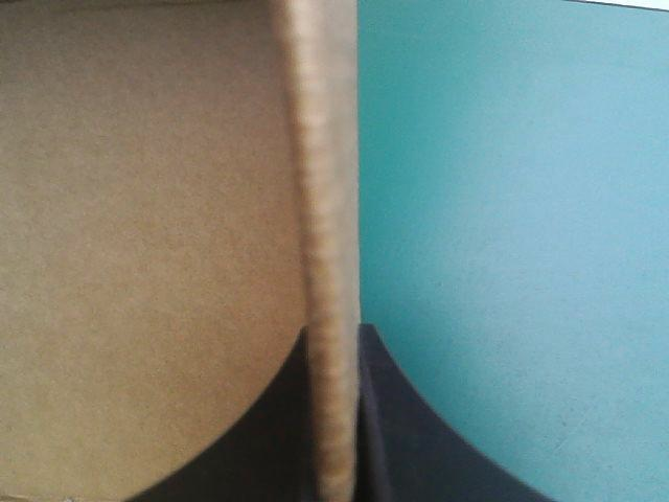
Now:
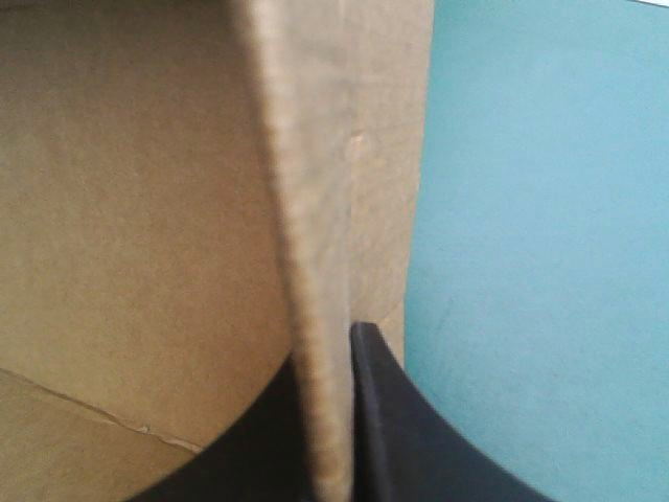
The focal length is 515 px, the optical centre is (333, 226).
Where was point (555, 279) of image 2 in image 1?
[549, 316]
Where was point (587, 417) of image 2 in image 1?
[587, 466]
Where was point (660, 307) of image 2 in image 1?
[664, 345]
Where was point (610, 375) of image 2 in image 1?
[611, 420]
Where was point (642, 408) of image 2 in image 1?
[646, 456]
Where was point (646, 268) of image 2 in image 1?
[648, 301]
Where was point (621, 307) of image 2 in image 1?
[621, 345]
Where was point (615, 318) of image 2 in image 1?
[615, 357]
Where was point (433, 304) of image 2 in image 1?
[422, 344]
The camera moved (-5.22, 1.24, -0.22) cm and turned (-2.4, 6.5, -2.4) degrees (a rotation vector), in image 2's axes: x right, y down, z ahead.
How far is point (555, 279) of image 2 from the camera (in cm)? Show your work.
Match in image 1: (549, 316)
Lens distortion: small
With the camera's turn undone = (549, 316) rotated by (2.4, -6.5, 2.4) degrees = (479, 298)
Shift in x = 479 − 555 = -76 px
Pixels from centre = 479 − 333 = 146 px
Depth = (focal length × move right − pixels from centre × move ahead) / shift = (515 × (-5.22) − 146 × (-0.22)) / (-76) = (-2688.3 − (-32.12)) / (-76) = -2656.18 / (-76) = 34.9 cm
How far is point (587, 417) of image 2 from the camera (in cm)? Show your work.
Match in image 1: (587, 466)
Lens distortion: small
With the camera's turn undone = (587, 466) rotated by (2.4, -6.5, 2.4) degrees = (505, 439)
Shift in x = 505 − 587 = -82 px
Pixels from centre = 505 − 333 = 172 px
Depth = (focal length × move right − pixels from centre × move ahead) / shift = (515 × (-5.22) − 172 × (-0.22)) / (-82) = (-2688.3 − (-37.84)) / (-82) = -2650.46 / (-82) = 32.3 cm
